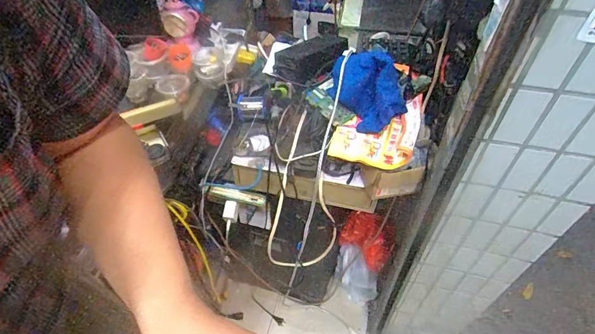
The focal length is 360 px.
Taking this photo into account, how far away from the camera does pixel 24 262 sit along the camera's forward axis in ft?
0.864

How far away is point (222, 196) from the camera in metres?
0.897

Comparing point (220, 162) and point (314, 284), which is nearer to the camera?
point (220, 162)

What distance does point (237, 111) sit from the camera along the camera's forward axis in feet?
2.843

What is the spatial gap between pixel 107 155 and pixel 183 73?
2.040 ft

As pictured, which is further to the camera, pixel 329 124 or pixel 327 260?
pixel 327 260

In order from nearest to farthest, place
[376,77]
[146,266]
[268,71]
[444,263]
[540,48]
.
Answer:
[146,266] → [540,48] → [376,77] → [444,263] → [268,71]

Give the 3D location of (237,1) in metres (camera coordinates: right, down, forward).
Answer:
(-0.274, -0.760, 1.650)

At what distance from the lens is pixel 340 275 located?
1340 mm

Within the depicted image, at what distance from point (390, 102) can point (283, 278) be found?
682 mm

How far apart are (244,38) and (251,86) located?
236 mm

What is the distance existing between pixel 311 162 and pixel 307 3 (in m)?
2.028

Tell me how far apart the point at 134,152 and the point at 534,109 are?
1.729 feet

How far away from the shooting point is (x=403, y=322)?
1.207 m

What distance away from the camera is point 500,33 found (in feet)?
1.515

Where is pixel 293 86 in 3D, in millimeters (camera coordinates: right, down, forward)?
(-9, -183, 821)

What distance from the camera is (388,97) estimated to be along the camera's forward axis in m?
0.710

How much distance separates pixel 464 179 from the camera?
0.630m

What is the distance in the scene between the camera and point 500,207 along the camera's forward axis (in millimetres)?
668

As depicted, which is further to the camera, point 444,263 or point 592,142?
point 444,263

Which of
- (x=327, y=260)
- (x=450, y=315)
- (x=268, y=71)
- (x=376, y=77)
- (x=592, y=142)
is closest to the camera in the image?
(x=592, y=142)

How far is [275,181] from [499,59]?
512 mm

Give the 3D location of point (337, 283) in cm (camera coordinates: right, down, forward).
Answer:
(15.2, 44.0, 136.1)
